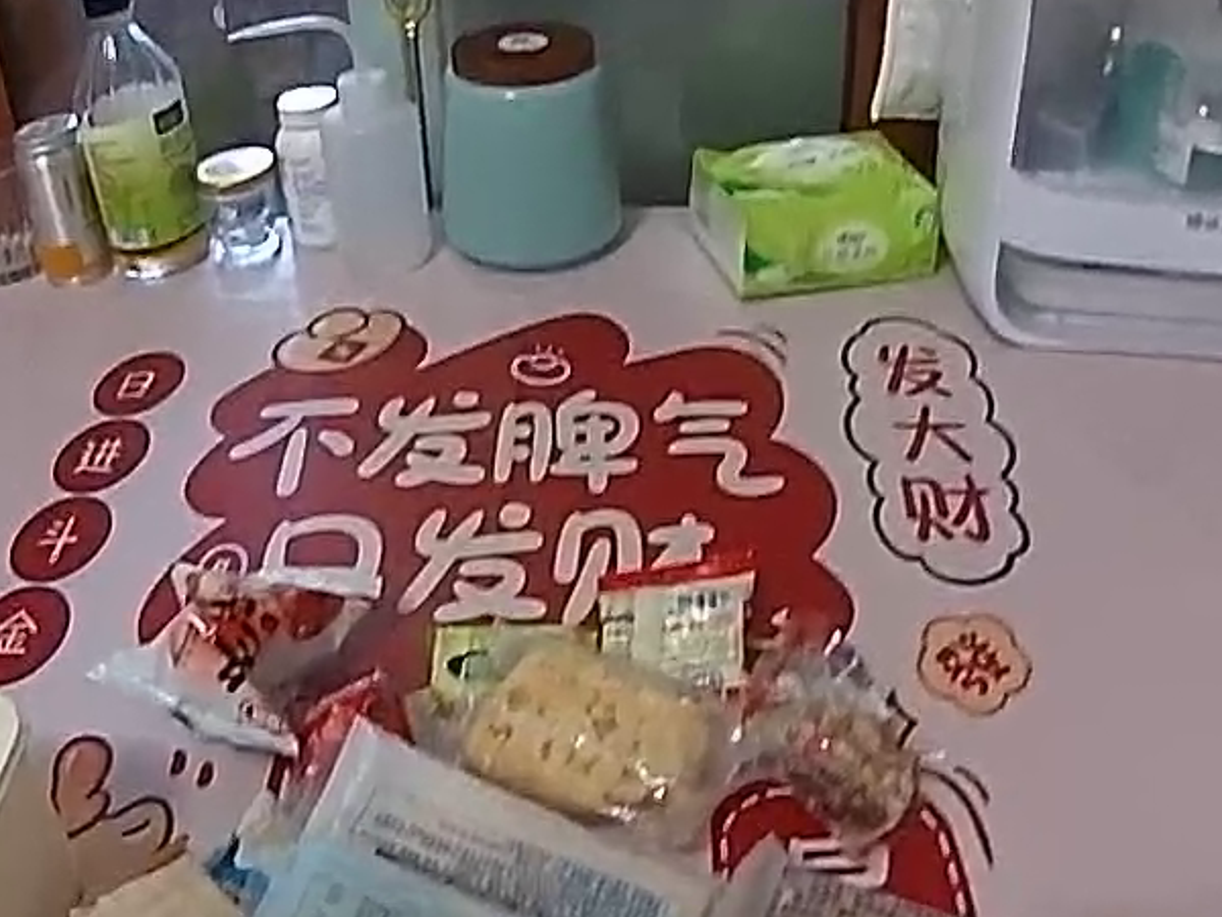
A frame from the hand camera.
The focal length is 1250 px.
Starting at the white dispenser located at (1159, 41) in the picture, which horizontal direction leads away from the teal canister, left or right?
A: right
B: left

A

In a right-to-left scan of the image, is the white dispenser met after or before the midpoint?
A: before
B: after

A

If a camera's view just spans the teal canister, would the white dispenser at that same distance fit inside it too?
A: no
B: yes

A

If a gripper carried one of them right in front of its camera, which would leave less of the scene visible, the teal canister or the white dispenser?
A: the white dispenser
B: the teal canister

A

